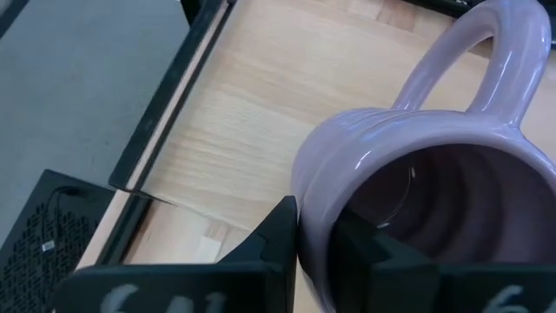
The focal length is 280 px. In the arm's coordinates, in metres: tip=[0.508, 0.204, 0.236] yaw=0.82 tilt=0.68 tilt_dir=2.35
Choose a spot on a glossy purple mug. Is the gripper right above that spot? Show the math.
Glossy purple mug: at (417, 209)
Where the gripper would land: (306, 208)
Offset right in the image ~ 0.062 m
Offset up in the image ~ 0.006 m
Image right, in the arm's axes = (cos(yaw), sin(yaw)) = (cos(0.82), sin(0.82)) = (0.682, 0.731)
Image up, in the arm's axes = (-sin(yaw), cos(yaw)) = (-0.731, 0.682)
Move = offset right * image right + offset up * image up = 0.062 * (0.682, 0.731) + 0.006 * (-0.731, 0.682) = (0.038, 0.049) m
Target = tip + move = (0.508, 0.204) + (0.038, 0.049) = (0.546, 0.253) m
Distance to move = sqrt(0.038**2 + 0.049**2) = 0.062 m
Lined up (within 0.02 m)? 0.062 >= 0.02, so no
